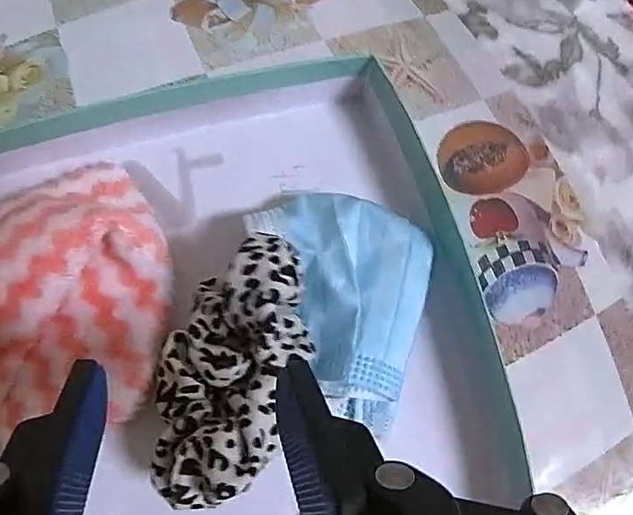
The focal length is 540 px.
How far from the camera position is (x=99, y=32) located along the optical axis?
0.253 m

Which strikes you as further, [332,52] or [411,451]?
[332,52]

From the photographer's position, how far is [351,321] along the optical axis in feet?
0.636

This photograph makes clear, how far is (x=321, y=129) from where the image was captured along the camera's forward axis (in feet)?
0.811

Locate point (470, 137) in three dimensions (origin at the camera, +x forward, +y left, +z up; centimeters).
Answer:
(26.1, -8.1, 5.9)

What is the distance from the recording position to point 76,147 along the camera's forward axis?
0.719 feet

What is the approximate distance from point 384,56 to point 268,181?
0.101 meters

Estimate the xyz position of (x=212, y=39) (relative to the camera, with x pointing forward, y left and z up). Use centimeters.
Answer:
(26.0, 5.1, 11.4)

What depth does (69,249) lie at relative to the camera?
17.2 cm

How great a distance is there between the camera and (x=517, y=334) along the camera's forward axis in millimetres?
231

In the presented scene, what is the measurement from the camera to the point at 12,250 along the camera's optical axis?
0.559 ft

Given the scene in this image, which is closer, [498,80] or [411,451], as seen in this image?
[411,451]

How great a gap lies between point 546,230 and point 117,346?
0.671 ft

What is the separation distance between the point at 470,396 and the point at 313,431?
5.35 inches

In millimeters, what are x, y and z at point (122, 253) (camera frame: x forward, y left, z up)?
(187, 71, 1)

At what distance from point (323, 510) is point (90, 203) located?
0.148 meters

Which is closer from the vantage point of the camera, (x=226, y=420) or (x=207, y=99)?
(x=226, y=420)

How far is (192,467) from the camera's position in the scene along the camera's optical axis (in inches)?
6.19

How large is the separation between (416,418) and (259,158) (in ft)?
0.432

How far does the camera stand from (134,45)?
25.3 centimetres

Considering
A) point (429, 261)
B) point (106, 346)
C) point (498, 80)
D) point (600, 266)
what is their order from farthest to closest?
point (498, 80)
point (600, 266)
point (429, 261)
point (106, 346)

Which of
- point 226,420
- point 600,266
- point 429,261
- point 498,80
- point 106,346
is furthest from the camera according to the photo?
point 498,80
